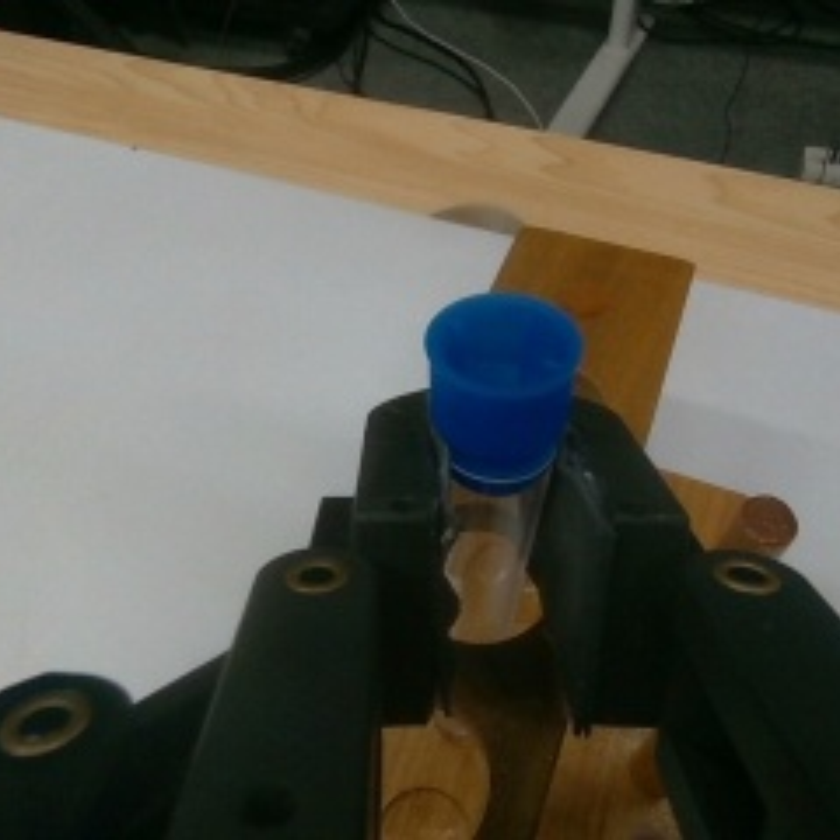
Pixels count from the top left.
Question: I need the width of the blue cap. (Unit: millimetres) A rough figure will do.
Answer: 12 mm

